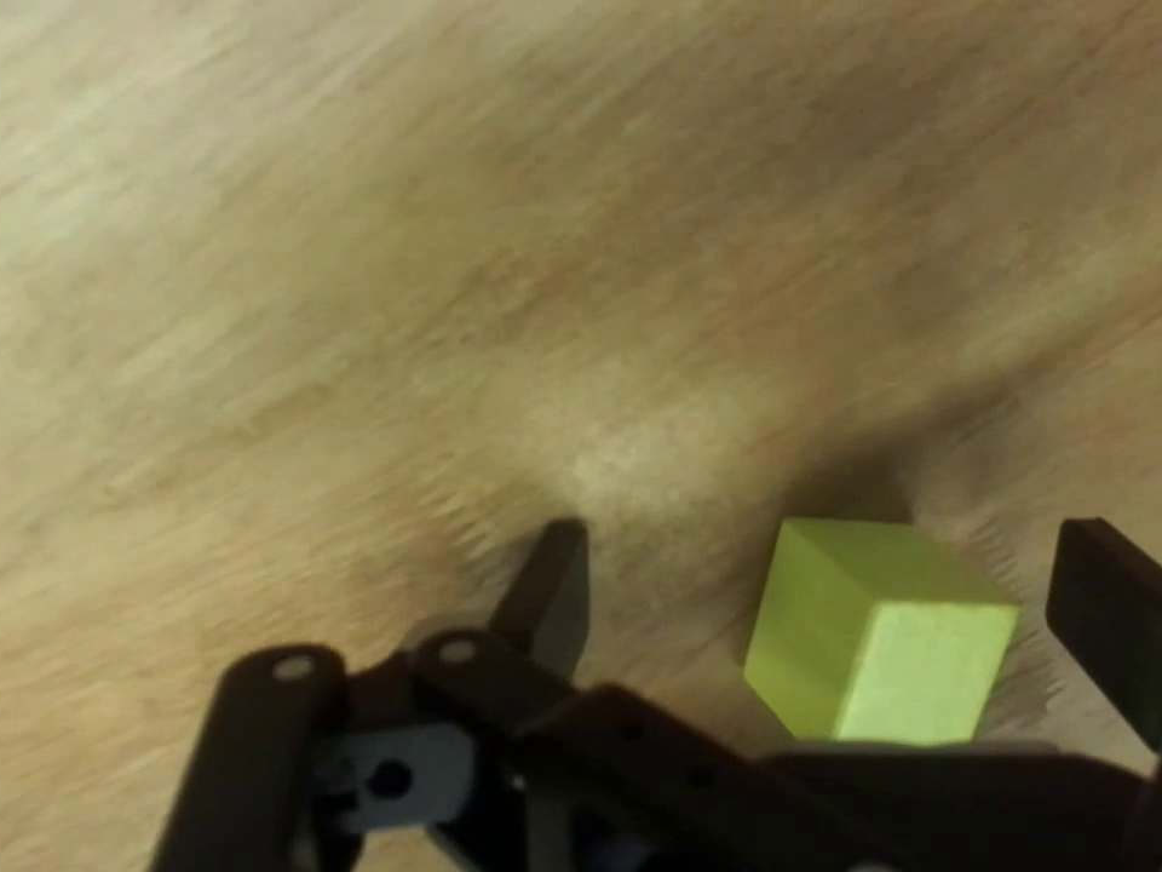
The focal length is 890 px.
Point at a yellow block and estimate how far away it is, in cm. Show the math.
Position in the image: (895, 653)
Edge pixels: (759, 609), (999, 669)
Size in pixels = sqrt((999 - 759)^2 + (669 - 609)^2) = 247 px
Physical size ≈ 4.2 cm
Distance from the camera = focal length * physical size / size in pixels = 890 * 4.2 / 247 = 15.1 cm
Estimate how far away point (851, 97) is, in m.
0.136
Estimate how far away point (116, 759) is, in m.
0.150
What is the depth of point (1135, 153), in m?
0.152
